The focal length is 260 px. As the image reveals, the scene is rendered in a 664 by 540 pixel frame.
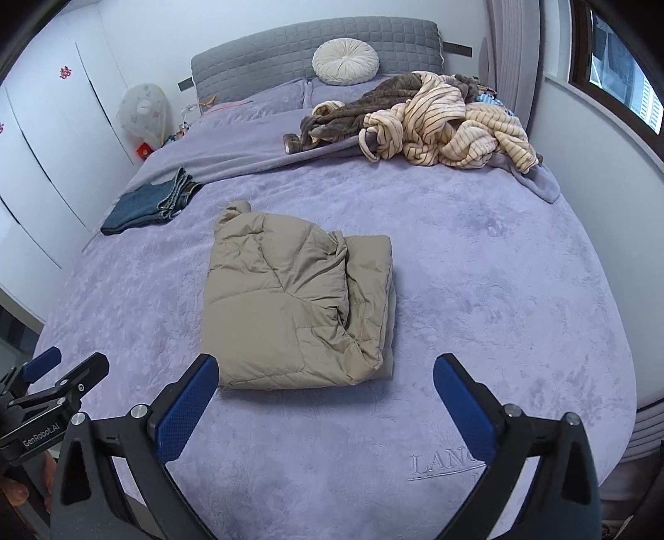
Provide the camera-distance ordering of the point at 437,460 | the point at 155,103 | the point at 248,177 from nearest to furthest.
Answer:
1. the point at 437,460
2. the point at 248,177
3. the point at 155,103

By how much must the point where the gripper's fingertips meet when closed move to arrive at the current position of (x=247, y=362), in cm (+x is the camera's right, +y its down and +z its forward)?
(-9.5, 6.0, 16.1)

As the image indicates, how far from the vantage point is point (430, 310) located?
0.393 metres

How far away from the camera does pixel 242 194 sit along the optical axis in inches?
26.26

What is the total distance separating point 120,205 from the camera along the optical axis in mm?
758

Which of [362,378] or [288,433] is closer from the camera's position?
[362,378]

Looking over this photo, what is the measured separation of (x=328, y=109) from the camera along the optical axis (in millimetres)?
669

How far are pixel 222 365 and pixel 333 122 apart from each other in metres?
0.640

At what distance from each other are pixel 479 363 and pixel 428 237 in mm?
267

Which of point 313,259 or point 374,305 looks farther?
point 313,259

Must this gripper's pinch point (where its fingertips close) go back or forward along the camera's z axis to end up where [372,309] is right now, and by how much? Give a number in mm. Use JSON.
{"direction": "forward", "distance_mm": 191}

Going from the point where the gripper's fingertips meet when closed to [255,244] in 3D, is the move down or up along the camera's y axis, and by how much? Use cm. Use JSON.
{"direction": "up", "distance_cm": 9.8}

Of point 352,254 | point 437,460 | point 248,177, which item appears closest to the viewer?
point 437,460

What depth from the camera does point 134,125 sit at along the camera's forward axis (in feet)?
4.307

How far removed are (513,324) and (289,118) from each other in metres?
1.046

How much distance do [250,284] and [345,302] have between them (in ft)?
0.455

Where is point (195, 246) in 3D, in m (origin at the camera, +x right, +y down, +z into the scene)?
(-0.316, -0.089, 0.568)

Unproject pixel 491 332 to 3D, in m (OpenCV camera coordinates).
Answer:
(0.276, 0.081, 0.349)

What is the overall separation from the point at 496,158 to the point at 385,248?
0.560 m

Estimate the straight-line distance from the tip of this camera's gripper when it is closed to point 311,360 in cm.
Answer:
16.4

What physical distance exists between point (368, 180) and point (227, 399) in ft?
1.958

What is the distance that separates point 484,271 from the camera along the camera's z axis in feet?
1.358

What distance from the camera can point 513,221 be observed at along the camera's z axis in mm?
466

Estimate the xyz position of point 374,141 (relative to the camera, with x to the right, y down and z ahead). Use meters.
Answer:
(0.142, -0.394, 0.624)

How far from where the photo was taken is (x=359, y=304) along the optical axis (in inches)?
13.19

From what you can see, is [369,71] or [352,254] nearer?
[352,254]

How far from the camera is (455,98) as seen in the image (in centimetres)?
53.9
